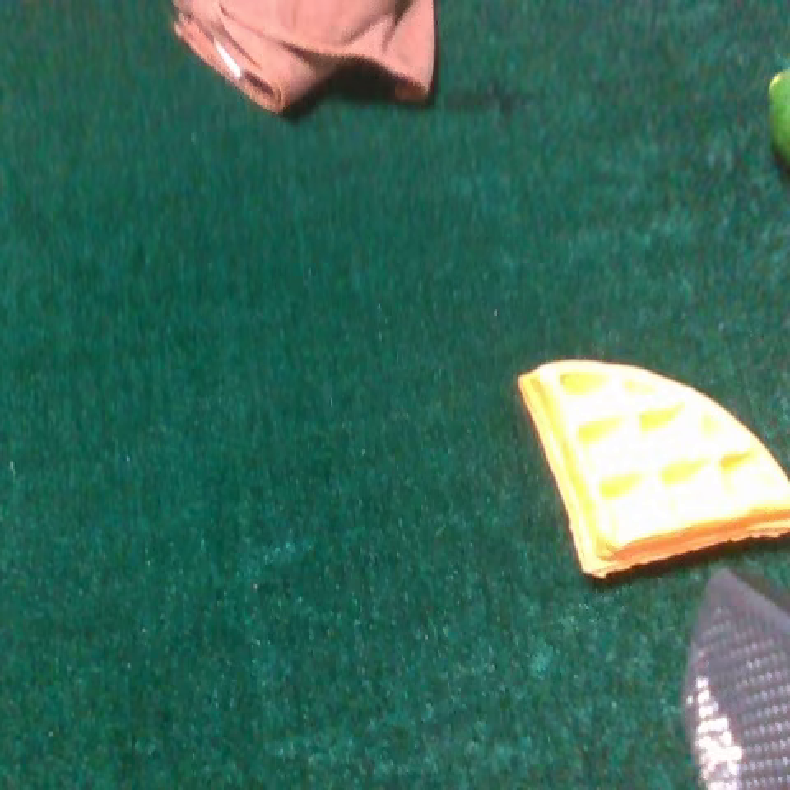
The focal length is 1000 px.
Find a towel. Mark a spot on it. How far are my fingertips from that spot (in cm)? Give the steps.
Where the fingertips would meet: pixel (300, 644), depth ~ 12.4 cm
Towel: pixel (305, 38), depth ~ 46.7 cm
Ahead = object depth - fingertip depth = 46.7 - 12.4 = 34.3 cm
Right of the fingertips ~ 1.2 cm
Down from the fingertips ~ -19.9 cm
Total distance = sqrt(ahead**2 + right**2 + down**2) = sqrt(34.3**2 + 1.2**2 + (-19.9)**2) = 39.7 cm
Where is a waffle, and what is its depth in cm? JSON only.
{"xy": [650, 463], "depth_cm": 37.5}
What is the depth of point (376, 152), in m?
0.473
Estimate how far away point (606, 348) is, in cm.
43.2
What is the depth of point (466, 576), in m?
0.390
